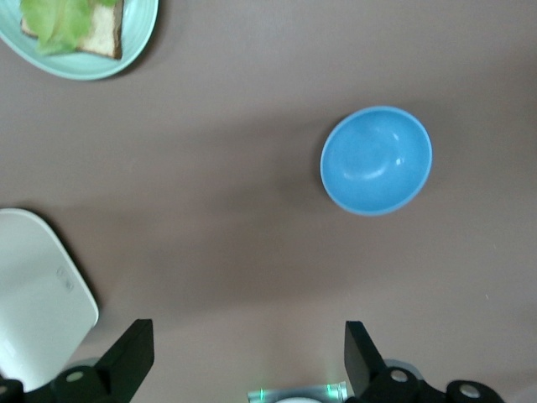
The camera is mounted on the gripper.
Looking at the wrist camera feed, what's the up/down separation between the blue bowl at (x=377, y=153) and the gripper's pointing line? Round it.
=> up 0.11 meters
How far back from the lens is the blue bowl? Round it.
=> 0.42 meters
